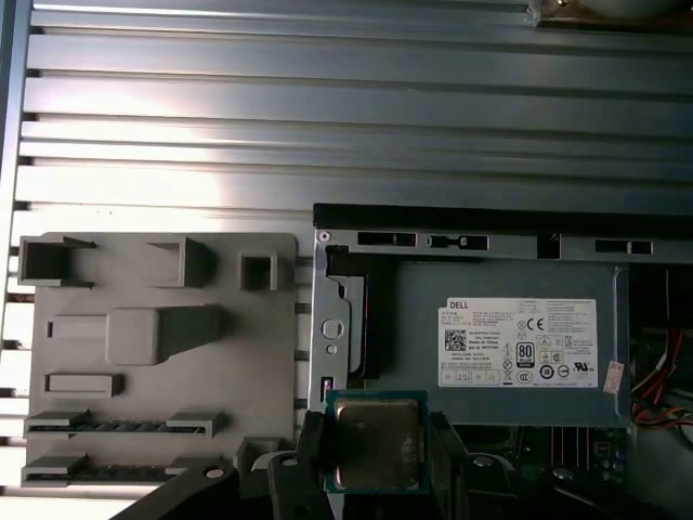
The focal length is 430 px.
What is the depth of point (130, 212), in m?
0.37
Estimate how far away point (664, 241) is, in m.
0.20
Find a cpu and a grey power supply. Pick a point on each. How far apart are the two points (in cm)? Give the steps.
Cpu: pixel (377, 443), depth ~ 15.3 cm
Grey power supply: pixel (498, 346), depth ~ 20.6 cm
Gap in the image plane ~ 6.7 cm
Depth gap = 20.6 - 15.3 = 5.3 cm
Distance = sqrt(gap in the image plane**2 + depth gap**2) = sqrt(6.7**2 + 5.3**2) = 8.5 cm
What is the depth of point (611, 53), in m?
0.38
